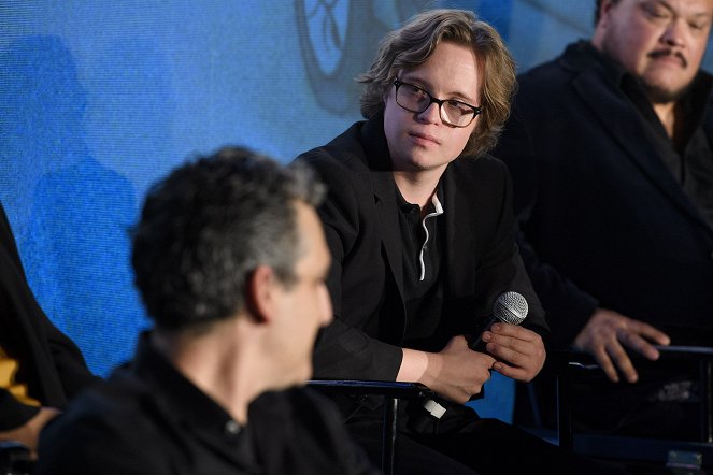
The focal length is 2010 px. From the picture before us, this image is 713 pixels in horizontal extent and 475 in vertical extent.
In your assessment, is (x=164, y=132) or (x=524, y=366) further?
(x=164, y=132)

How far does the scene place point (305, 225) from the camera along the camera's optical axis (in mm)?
2691

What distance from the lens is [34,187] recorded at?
6.29 metres

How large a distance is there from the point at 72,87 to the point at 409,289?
1497 mm

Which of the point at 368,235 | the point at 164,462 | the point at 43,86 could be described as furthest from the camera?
the point at 43,86

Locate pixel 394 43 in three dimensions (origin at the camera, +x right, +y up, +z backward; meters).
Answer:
(0.10, 0.53, -5.47)

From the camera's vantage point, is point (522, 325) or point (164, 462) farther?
point (522, 325)

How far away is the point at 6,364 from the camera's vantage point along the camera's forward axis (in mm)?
4375

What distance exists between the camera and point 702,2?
718 centimetres

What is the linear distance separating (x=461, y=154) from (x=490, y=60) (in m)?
0.48

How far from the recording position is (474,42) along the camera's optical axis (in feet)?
17.7

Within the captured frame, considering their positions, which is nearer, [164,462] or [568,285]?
[164,462]

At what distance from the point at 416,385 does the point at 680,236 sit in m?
2.87

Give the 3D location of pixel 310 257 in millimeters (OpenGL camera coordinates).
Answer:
(-62, -27, -2689)

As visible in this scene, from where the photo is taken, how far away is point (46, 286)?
637cm

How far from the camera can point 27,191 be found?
627 cm

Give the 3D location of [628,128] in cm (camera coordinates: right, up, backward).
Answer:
(96, 39, -711)

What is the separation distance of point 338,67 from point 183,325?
14.6 ft

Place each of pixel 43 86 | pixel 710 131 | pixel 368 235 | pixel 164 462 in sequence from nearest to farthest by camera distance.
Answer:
pixel 164 462 < pixel 368 235 < pixel 43 86 < pixel 710 131

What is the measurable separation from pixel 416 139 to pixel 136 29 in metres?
1.55

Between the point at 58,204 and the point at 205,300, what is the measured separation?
12.6ft

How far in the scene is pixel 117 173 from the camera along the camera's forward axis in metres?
6.46

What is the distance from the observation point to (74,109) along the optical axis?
6.37 meters
